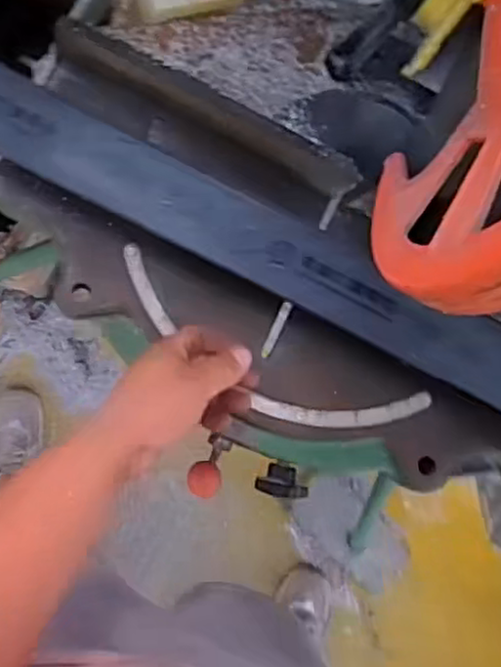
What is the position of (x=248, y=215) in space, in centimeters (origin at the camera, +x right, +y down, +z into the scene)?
(-0.3, -9.9, 55.7)

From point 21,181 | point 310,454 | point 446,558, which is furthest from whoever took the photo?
point 446,558

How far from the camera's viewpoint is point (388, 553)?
4.640 ft

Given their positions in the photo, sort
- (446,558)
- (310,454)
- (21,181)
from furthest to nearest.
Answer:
(446,558), (310,454), (21,181)

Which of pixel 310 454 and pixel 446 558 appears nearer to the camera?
pixel 310 454

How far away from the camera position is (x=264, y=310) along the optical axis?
1.972ft

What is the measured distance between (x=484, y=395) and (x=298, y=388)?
0.496 ft

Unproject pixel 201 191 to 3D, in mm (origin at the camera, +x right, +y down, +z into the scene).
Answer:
(-41, -118, 549)

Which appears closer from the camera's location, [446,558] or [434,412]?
[434,412]

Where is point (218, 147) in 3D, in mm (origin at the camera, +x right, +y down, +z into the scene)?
(-29, -164, 583)

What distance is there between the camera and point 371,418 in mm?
624

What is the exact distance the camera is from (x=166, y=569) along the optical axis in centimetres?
131.1

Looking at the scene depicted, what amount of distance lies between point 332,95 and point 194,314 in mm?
222

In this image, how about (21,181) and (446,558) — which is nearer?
(21,181)

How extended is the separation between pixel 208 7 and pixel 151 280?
257mm

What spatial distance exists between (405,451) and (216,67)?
0.379 m

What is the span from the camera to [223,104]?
1.742 feet

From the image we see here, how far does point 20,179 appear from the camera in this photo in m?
0.551

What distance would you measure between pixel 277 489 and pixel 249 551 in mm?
794

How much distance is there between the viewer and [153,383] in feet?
1.594

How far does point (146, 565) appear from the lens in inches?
51.15

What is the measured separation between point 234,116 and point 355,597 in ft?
3.709

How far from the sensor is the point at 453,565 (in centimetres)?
135.5
